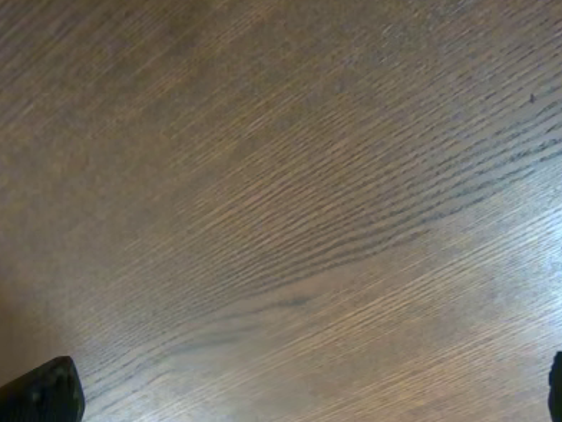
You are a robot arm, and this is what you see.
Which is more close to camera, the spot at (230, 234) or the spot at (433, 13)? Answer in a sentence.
The spot at (433, 13) is closer to the camera.
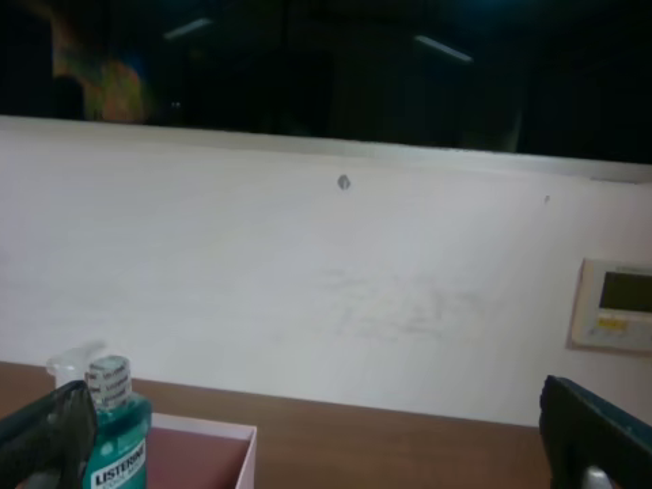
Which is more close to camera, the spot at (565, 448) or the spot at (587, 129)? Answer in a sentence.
The spot at (565, 448) is closer to the camera.
